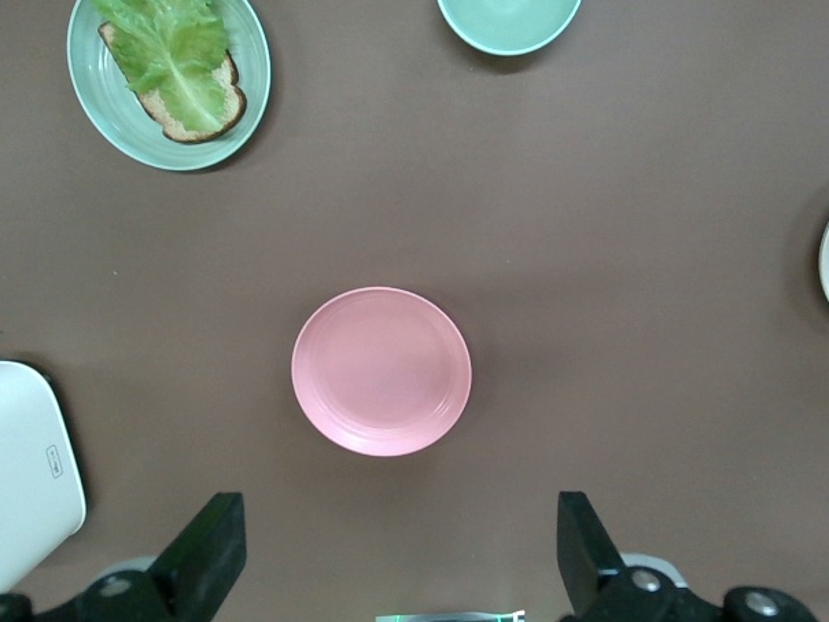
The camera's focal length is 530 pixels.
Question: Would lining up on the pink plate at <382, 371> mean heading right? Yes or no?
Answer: No.

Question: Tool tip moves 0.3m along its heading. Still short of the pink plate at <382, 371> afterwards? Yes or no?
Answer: Yes.

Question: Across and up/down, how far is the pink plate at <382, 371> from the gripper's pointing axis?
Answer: Left by 0.052m; down by 0.055m.

